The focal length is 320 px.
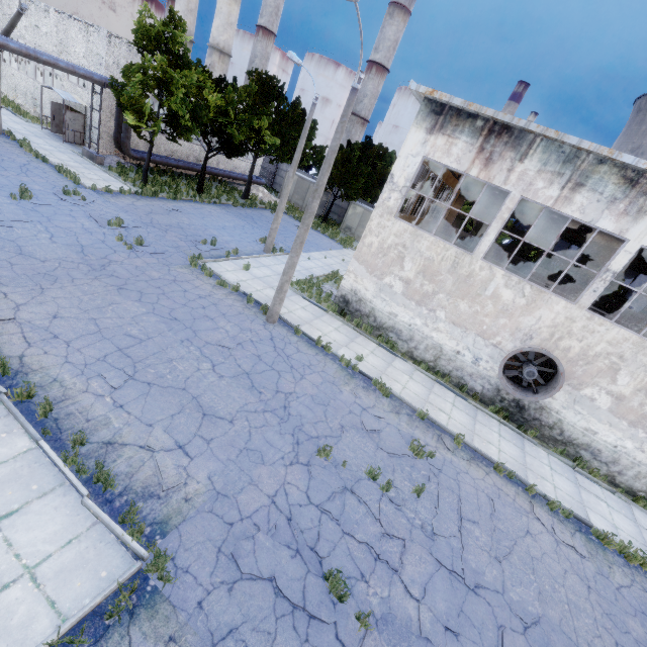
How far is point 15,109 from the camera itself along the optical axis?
84.8 feet

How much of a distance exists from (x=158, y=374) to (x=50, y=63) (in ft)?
71.5

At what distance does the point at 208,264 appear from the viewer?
1591 cm

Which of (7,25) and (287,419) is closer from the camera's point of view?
(287,419)

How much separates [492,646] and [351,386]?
7133 mm

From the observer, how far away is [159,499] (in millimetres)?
6176

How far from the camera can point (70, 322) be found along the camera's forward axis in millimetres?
9148

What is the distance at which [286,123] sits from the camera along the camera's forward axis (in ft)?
94.0

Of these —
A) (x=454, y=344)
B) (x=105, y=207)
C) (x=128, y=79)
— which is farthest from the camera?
(x=128, y=79)

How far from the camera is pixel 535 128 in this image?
11070 mm

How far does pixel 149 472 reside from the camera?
653 cm

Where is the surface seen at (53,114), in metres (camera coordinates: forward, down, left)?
(24.52, -15.82, 20.49)

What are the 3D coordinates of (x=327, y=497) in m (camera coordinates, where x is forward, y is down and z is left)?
(7.57, 4.08, -0.08)

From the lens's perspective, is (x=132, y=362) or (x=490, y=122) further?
(x=490, y=122)

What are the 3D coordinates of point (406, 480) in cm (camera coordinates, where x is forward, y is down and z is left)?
(894, 434, -230)

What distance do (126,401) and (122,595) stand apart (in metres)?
4.07

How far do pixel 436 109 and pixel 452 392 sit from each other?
38.1 feet

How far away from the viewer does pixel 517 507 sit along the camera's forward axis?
31.8 feet

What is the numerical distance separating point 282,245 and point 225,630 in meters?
21.2

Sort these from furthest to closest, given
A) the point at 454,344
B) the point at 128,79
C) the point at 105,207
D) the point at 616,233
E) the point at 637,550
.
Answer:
the point at 128,79 → the point at 105,207 → the point at 454,344 → the point at 616,233 → the point at 637,550

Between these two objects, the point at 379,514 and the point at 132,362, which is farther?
the point at 132,362

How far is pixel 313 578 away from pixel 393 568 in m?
1.82

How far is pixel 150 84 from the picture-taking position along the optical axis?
64.3 feet
